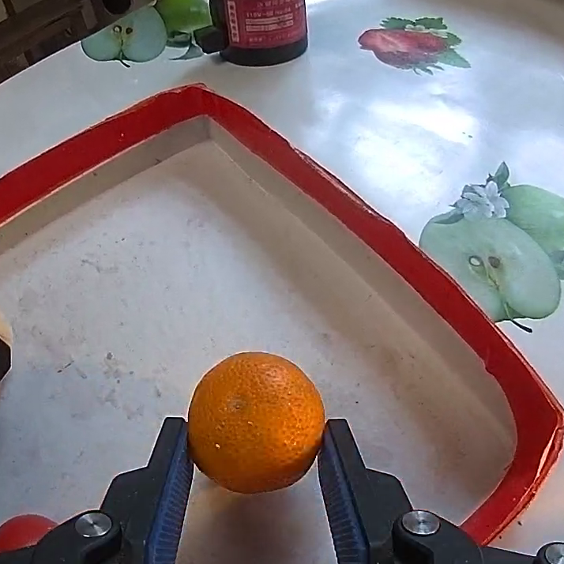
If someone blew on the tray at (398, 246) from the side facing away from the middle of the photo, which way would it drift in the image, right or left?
left
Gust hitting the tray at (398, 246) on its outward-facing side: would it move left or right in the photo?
left
